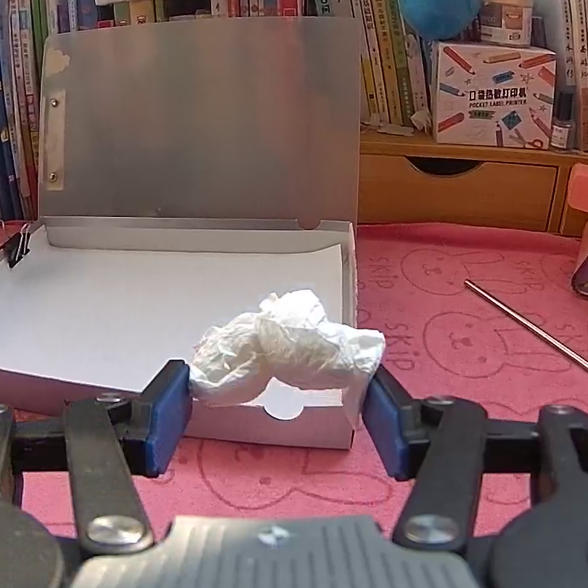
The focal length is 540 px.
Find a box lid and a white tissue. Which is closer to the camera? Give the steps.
Box lid: at (218, 117), depth: about 48.5 cm
White tissue: at (290, 344), depth: about 13.4 cm
Depths: 13.4 < 48.5
Answer: white tissue
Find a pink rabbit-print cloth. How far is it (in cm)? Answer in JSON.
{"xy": [448, 340], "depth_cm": 37.1}
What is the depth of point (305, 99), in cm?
46.9
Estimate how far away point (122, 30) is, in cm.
48.5
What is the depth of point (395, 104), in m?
0.542
